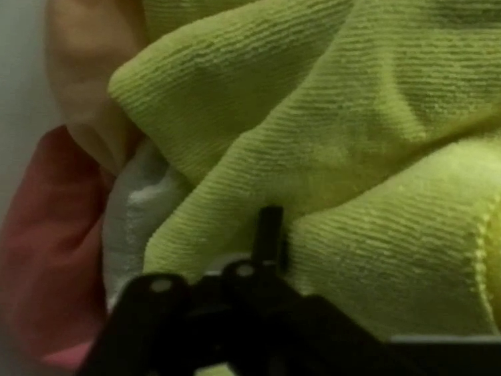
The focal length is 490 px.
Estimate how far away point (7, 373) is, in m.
0.19
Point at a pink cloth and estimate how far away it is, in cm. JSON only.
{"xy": [46, 287], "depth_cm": 18.6}
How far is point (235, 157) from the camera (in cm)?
14.3
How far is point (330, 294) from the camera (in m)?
0.13
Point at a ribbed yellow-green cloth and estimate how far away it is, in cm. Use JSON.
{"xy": [385, 65], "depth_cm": 12.9}
